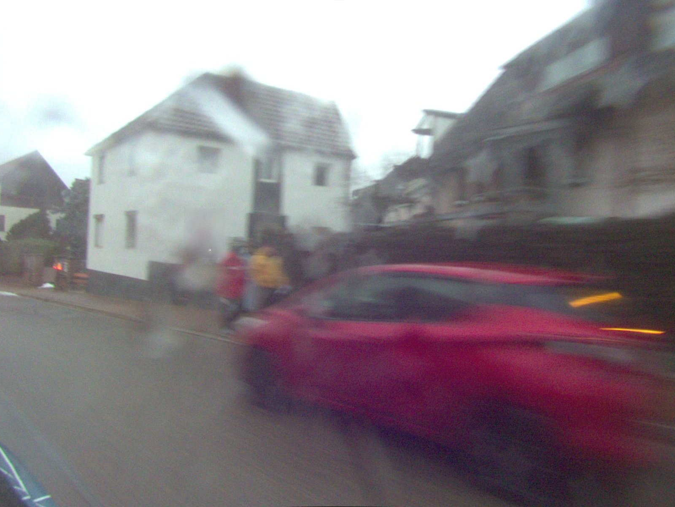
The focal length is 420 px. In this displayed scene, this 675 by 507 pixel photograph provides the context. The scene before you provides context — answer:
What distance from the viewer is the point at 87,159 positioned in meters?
18.2

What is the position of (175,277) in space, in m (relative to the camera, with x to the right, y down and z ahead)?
(-4.90, 0.71, 12.85)

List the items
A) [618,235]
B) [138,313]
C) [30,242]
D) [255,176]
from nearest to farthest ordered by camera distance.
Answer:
[618,235] < [138,313] < [255,176] < [30,242]

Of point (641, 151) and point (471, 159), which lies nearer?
point (641, 151)

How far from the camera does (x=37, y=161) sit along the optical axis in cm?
3593

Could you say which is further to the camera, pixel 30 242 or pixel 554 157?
pixel 30 242

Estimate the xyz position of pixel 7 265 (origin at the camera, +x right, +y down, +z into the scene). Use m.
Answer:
(-19.97, 0.71, 25.68)

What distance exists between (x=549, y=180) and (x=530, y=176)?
2.45ft

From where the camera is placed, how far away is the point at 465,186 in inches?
540

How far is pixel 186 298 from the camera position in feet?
42.5

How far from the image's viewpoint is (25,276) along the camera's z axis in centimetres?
2438

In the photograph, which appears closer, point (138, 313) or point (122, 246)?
point (138, 313)

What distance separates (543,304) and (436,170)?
8562mm

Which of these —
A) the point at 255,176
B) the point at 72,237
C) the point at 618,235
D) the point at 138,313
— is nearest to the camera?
the point at 618,235

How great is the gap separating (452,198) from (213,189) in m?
8.18

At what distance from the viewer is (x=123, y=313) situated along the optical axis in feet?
39.8

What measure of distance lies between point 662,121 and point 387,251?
4079mm

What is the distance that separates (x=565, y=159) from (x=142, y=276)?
41.3ft

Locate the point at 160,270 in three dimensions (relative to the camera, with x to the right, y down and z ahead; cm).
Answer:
(-555, 51, 1326)

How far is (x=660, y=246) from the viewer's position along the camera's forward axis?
4789mm

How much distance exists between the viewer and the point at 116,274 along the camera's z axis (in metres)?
15.7

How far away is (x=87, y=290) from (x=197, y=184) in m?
7.89

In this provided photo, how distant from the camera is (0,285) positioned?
27897mm
